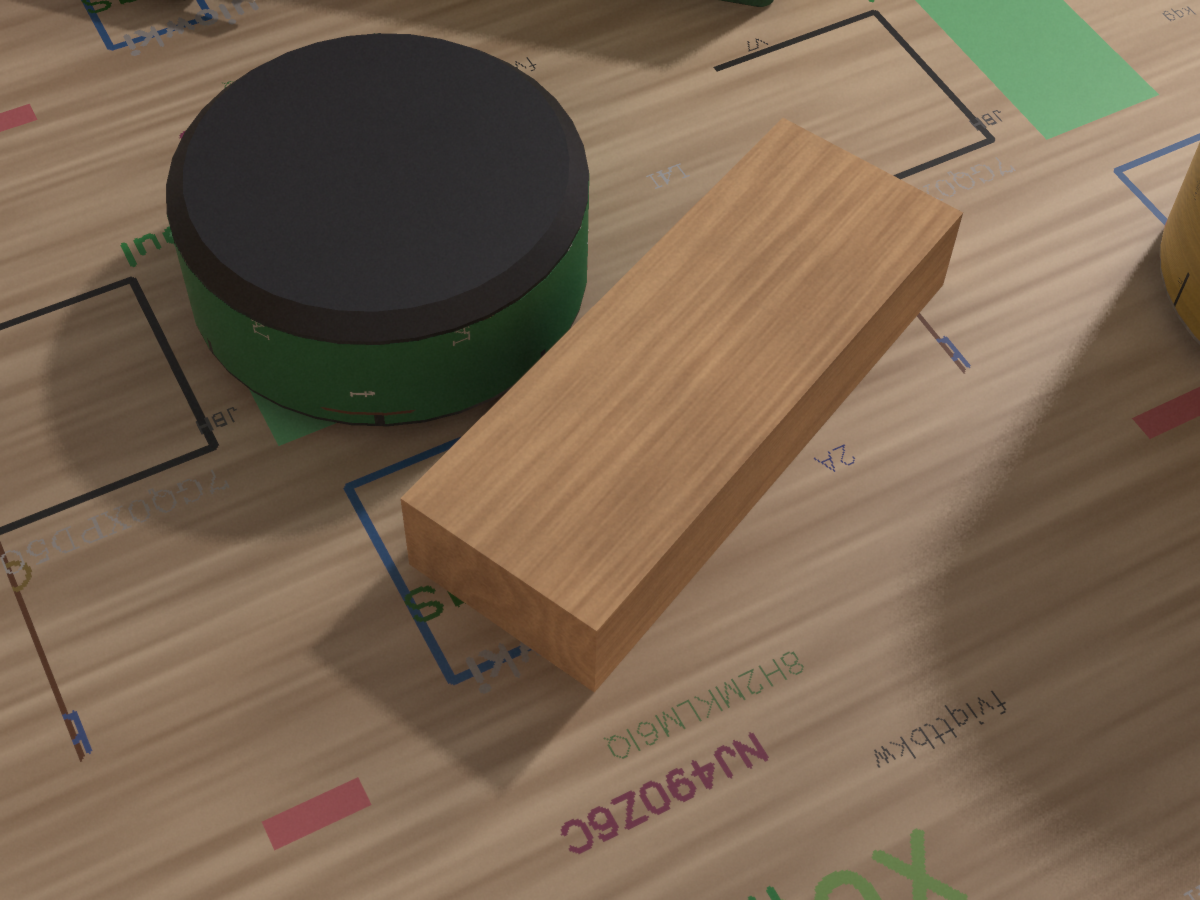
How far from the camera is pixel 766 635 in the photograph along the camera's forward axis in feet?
1.071

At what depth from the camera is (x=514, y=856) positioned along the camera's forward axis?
30.0cm

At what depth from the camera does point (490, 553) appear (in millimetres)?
309

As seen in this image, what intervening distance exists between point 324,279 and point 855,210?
11.0 cm

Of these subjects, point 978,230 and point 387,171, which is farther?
point 978,230

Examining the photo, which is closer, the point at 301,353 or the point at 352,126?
the point at 301,353

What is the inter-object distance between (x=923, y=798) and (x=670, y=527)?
0.216 feet

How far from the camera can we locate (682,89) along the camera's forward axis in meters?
0.411

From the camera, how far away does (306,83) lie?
0.360 meters

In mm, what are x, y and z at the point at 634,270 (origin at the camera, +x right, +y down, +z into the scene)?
(7, -36, 348)

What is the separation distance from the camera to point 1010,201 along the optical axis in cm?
39.2

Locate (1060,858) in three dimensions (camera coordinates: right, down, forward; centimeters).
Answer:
(8.0, 7.1, 30.2)

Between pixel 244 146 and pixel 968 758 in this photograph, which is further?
pixel 244 146

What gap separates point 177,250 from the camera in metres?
0.341

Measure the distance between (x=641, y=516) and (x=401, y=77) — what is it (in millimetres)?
113

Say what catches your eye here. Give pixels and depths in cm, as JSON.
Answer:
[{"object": "can", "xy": [381, 227], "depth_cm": 33.7}]

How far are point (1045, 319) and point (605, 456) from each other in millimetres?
111

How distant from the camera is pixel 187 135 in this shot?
35.3 cm
